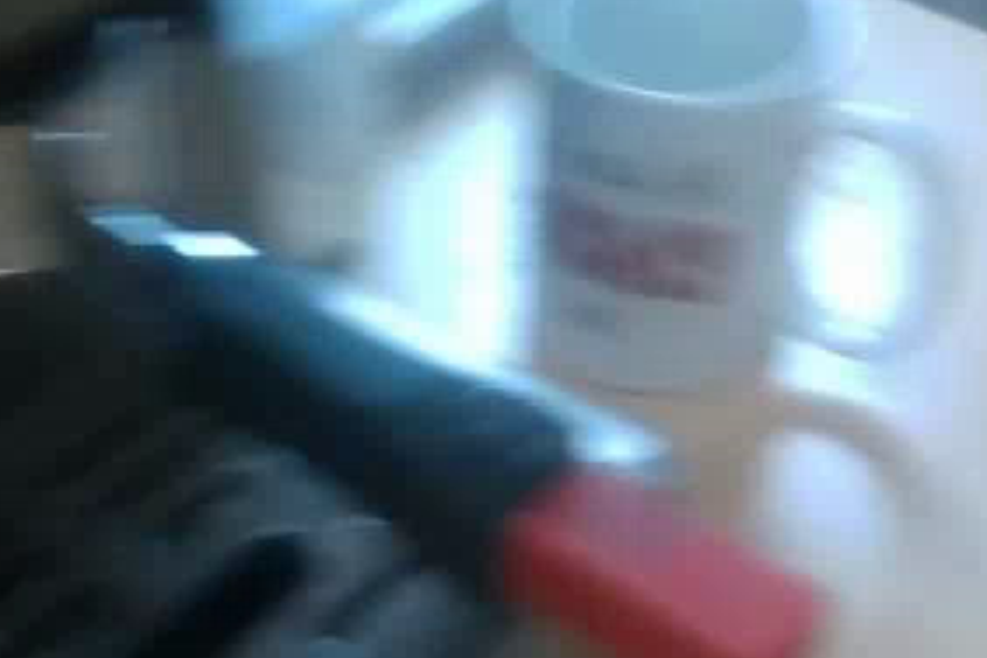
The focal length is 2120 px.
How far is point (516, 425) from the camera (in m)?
0.338
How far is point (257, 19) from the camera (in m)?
0.551
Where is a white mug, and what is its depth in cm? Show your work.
Pixel: (684, 54)
Edges: (543, 173), (941, 147)
Span in the image = √((941 − 543)² + (173 − 147)²) = 399 px
Physical span ≈ 10.1 cm
Distance from the camera = focal length × physical span ÷ span in the image = 2120 × 10.1 ÷ 399 = 53.7 cm
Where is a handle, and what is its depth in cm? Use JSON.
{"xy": [932, 257], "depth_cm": 55.7}
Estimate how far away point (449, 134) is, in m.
0.664
